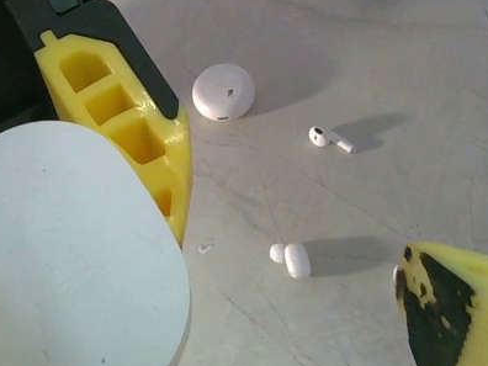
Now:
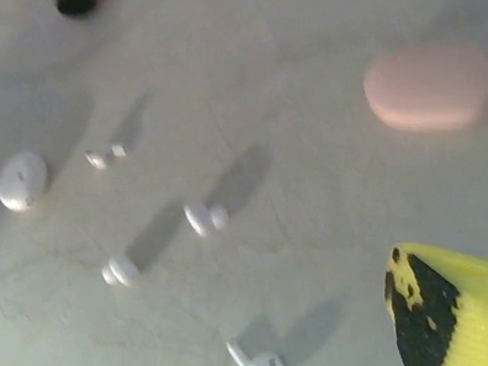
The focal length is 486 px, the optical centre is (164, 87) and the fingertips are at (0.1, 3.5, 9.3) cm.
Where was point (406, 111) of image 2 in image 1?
out of view
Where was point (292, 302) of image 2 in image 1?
out of view
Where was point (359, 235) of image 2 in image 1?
out of view
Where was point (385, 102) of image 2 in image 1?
out of view
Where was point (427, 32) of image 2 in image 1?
out of view
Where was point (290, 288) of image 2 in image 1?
out of view
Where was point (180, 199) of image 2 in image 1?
[387, 242]
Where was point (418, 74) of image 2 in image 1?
out of view
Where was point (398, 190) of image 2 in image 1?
out of view
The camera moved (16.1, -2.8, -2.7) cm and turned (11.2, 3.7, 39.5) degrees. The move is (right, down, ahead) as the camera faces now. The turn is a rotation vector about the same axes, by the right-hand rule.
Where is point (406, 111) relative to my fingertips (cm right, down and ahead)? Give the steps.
In image 1: out of view, so can't triangulate
Depth ≈ 24.1 cm
Right of the camera = (x - centre x) * depth / focal length = (406 - 164) * 24.1 / 486 = 12.0 cm
Down from the camera = (y - centre y) * depth / focal length = (111 - 87) * 24.1 / 486 = 1.2 cm
From the fingertips = (right, down, depth) - fingertips = (12.0, 1.2, 24.1) - (0.1, 3.5, 9.3) = (11.9, -2.3, 14.8) cm
Would closing now pinch that exact spot? no
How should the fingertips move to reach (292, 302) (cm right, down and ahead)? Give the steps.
In image 1: out of view, so can't triangulate
Depth ≈ 25.5 cm
Right of the camera = (x - centre x) * depth / focal length = (292 - 164) * 25.5 / 486 = 6.7 cm
Down from the camera = (y - centre y) * depth / focal length = (302 - 87) * 25.5 / 486 = 11.3 cm
From the fingertips = (right, down, depth) - fingertips = (6.7, 11.3, 25.5) - (0.1, 3.5, 9.3) = (6.6, 7.8, 16.2) cm
Would closing now pinch that exact spot? no
